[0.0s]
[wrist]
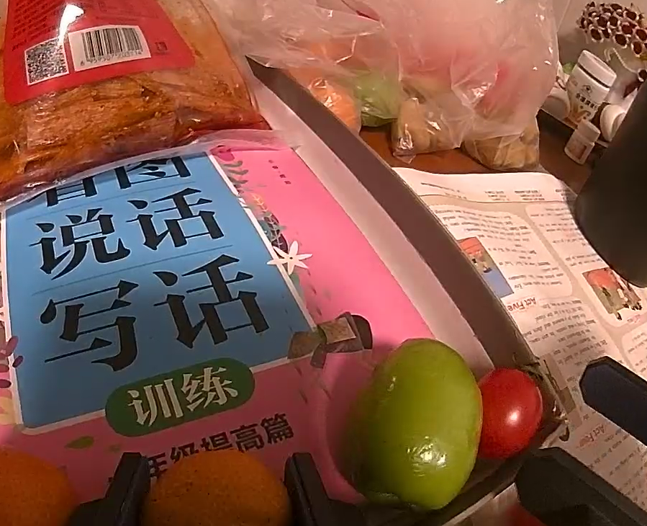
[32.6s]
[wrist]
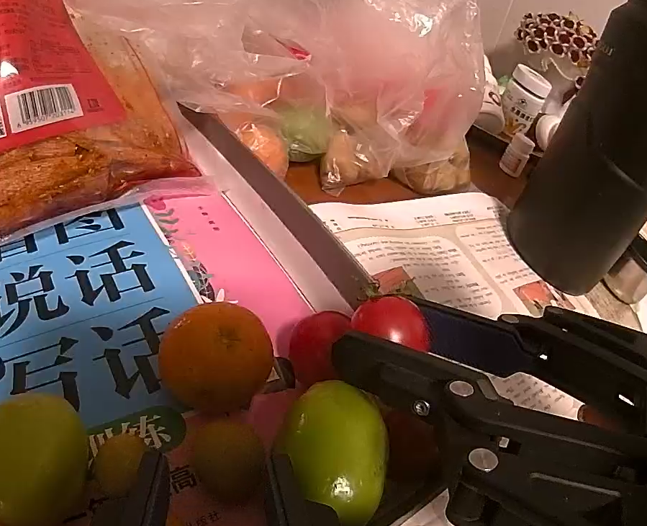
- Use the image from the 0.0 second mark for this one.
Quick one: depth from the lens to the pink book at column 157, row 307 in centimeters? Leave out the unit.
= 15.8
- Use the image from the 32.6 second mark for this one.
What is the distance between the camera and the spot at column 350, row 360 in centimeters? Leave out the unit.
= 14.1
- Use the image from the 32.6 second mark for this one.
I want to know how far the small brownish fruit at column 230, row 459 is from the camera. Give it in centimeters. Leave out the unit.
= 12.8
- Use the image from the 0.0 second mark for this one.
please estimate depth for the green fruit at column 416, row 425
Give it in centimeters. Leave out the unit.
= 11.0
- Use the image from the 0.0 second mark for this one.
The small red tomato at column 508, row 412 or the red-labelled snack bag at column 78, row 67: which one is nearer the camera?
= small red tomato
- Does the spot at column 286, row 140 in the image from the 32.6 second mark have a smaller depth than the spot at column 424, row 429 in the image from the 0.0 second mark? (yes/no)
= No.
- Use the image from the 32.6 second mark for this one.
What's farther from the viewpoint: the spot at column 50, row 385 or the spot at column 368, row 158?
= spot at column 368, row 158
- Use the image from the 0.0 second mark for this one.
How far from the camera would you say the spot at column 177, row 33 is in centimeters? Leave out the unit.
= 21.3
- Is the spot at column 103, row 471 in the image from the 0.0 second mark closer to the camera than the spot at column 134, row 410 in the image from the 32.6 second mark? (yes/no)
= Yes.
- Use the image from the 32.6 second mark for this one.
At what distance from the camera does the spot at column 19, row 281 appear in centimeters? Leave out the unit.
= 17.5
